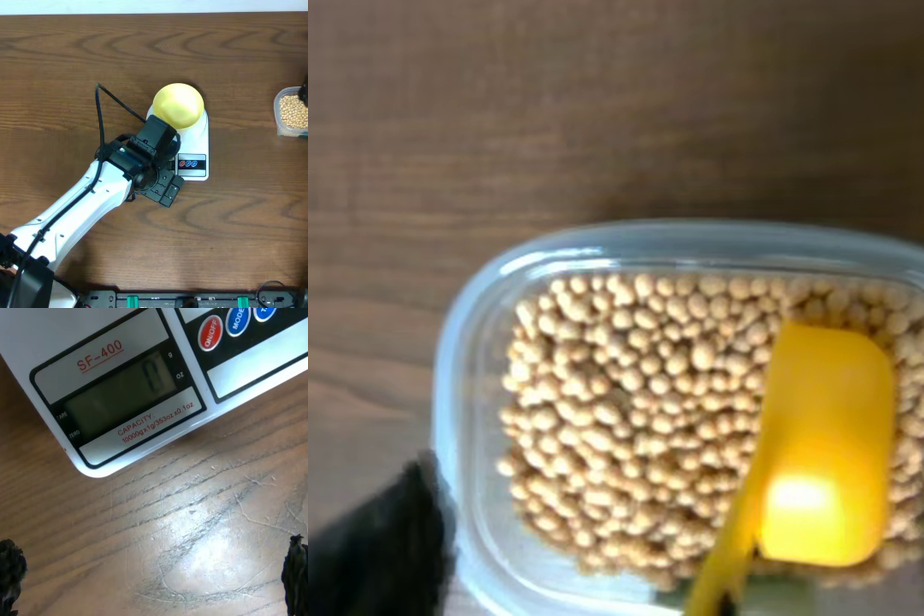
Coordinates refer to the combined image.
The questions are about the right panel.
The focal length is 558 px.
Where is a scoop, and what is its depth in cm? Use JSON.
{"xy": [824, 449], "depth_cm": 14.3}
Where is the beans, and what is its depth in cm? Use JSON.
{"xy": [625, 411], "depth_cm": 16.5}
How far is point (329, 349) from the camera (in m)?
0.24
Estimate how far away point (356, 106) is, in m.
0.24
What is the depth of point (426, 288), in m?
0.24
